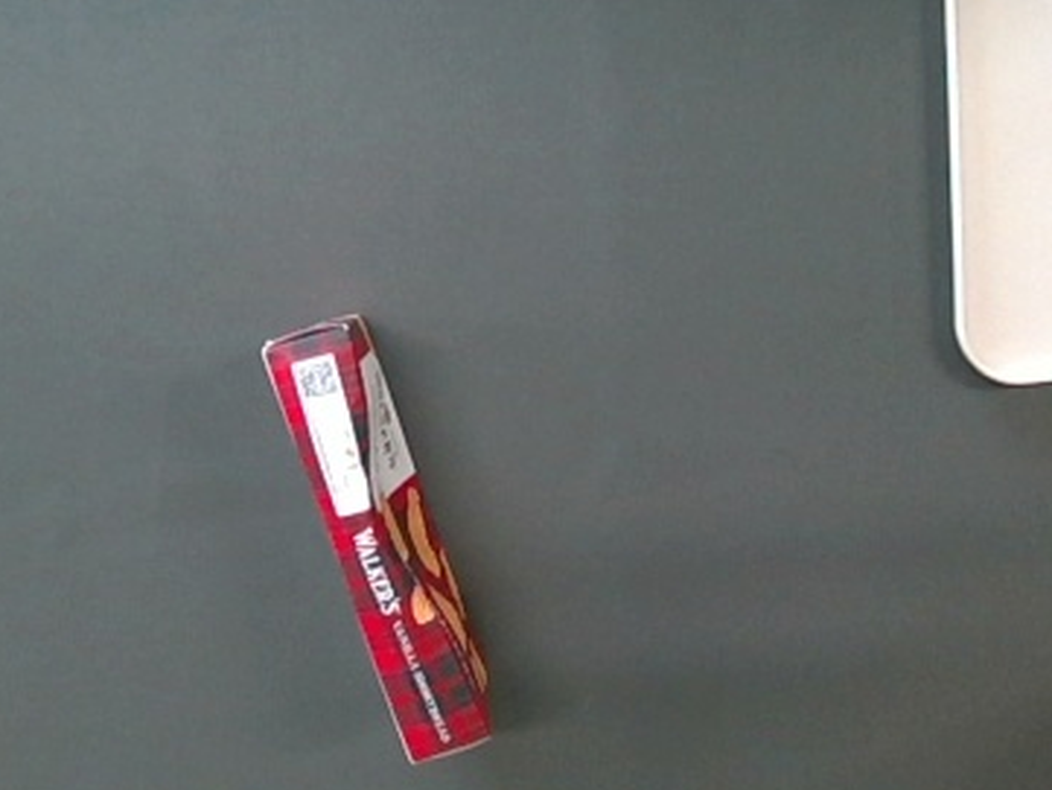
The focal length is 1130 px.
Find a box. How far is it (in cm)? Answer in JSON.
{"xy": [322, 368], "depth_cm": 51.4}
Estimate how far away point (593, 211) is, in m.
0.594
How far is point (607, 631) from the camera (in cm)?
63.5
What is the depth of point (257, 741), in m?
0.650
